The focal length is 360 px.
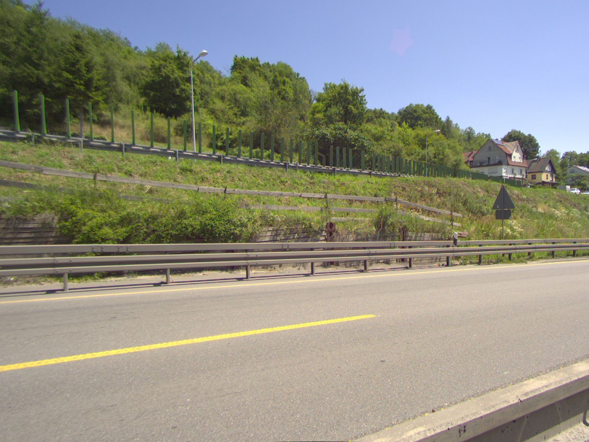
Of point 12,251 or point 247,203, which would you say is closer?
point 12,251

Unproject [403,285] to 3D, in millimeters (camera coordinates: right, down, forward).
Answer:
(2545, 1448, 8293)

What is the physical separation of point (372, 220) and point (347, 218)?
3.46 ft

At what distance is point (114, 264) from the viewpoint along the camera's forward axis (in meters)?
8.00

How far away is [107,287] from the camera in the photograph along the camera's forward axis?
7976 mm

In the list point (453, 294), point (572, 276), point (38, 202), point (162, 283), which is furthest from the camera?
point (572, 276)

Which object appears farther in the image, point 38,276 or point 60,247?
point 38,276

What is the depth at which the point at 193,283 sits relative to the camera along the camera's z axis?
28.1 feet

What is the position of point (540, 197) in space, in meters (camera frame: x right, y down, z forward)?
(27.49, -2.54, 38.66)

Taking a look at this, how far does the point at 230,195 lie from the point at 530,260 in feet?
40.4

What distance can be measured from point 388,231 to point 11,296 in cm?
1168

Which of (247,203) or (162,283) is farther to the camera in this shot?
(247,203)

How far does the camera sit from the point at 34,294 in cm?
726

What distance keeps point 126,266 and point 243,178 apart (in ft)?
28.1

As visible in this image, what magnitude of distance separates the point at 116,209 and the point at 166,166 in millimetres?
4383

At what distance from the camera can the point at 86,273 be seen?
935cm

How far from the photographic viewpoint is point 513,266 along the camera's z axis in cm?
1219

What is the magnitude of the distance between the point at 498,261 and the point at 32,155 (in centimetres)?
1648

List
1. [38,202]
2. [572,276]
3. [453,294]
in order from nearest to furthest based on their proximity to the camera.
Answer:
[453,294] < [38,202] < [572,276]

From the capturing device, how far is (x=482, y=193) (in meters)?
28.6

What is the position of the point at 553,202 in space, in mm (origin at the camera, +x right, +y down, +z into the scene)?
(26114, -1795, 34883)

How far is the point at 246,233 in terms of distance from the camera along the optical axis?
11.3 metres

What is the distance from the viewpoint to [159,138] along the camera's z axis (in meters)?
41.7
